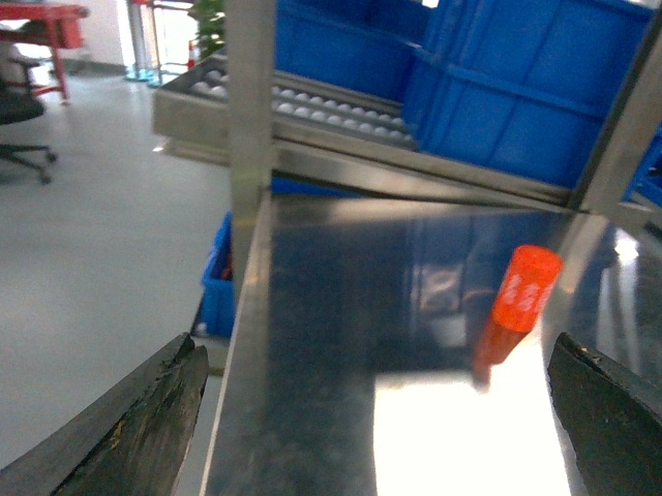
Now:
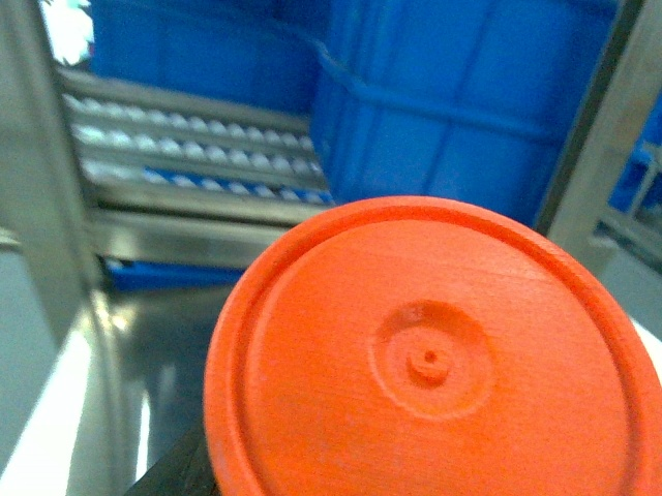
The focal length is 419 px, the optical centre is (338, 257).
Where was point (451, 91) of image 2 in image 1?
[520, 75]
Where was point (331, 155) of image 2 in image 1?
[424, 121]
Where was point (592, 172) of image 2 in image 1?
[625, 137]
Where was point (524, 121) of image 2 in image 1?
[576, 100]
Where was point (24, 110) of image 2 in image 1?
[255, 67]
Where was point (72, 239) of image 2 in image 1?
[260, 154]
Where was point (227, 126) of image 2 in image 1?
[339, 104]
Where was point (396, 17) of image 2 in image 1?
[485, 19]
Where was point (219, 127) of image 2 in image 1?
[333, 104]
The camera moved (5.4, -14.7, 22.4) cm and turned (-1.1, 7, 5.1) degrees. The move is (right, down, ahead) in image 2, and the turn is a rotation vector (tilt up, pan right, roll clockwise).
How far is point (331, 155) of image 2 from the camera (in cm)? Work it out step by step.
Same point in image 1: (424, 121)
Lens distortion: small
Without the rotation = (424, 121) rotated by (1.1, -7, -5.1) degrees = (360, 109)
Disparity in y = 109 - 155 = -46 px
Pixels from centre = 109 - 257 = -148 px
Depth = (focal length * move down - pixels from centre * move ahead) / disparity = (419 * (-14.7) - (-148) * 22.4) / (-46) = (-6159.3 - (-3315.2)) / (-46) = -2844.1 / (-46) = 61.8 cm
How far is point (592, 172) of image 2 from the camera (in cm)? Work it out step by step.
Same point in image 1: (625, 137)
Lens distortion: small
Without the rotation = (625, 137) rotated by (1.1, -7, -5.1) degrees = (546, 116)
Disparity in y = 116 - 172 = -56 px
Pixels from centre = 116 - 257 = -141 px
Depth = (focal length * move down - pixels from centre * move ahead) / disparity = (419 * (-14.7) - (-141) * 22.4) / (-56) = (-6159.3 - (-3158.4)) / (-56) = -3000.9 / (-56) = 53.6 cm
